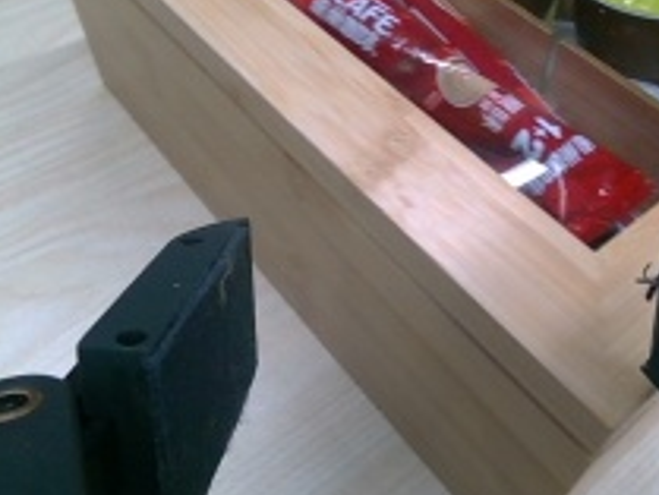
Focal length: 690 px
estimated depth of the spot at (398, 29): 17.1 cm
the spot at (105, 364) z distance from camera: 7.0 cm
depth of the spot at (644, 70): 19.3 cm
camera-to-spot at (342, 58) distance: 15.3 cm
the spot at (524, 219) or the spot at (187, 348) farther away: The spot at (524, 219)
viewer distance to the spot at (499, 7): 18.4 cm
